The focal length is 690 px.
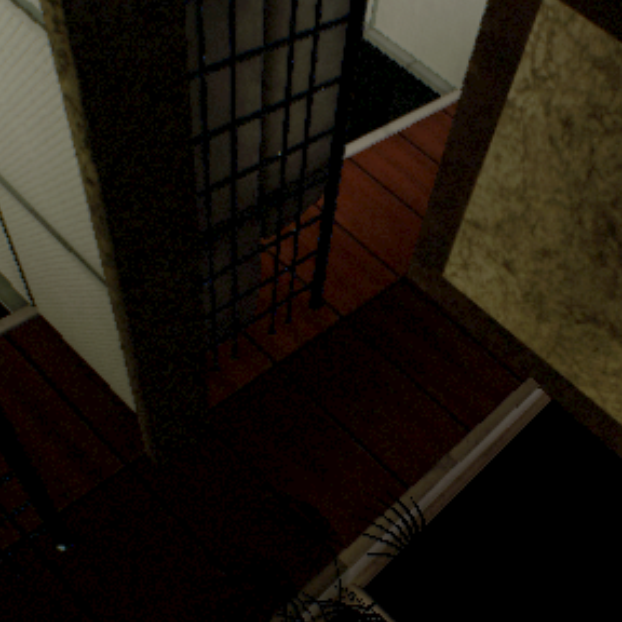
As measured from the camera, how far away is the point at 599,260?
122 inches

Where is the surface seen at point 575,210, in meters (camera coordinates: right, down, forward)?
(1.22, -0.45, 3.07)

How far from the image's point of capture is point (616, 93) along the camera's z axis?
8.76ft

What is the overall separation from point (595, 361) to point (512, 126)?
1252 millimetres

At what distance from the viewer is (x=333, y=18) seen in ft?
9.18

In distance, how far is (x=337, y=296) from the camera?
13.5 feet

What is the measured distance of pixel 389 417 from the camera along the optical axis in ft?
11.9

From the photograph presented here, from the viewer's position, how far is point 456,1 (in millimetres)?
5145

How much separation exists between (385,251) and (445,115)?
1560 mm

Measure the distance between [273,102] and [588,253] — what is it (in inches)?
60.9

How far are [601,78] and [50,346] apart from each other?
2.87 metres

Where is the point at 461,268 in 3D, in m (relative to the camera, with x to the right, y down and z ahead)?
(0.87, -0.22, 3.86)

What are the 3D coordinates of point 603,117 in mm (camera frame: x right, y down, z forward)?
(1206, -781, 2758)

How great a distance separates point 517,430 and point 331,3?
2391 millimetres

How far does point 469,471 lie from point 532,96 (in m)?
1.92

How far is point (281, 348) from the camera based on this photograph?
385cm

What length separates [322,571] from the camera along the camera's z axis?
3.06 meters

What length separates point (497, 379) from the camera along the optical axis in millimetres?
3840

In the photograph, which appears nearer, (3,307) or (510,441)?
(510,441)
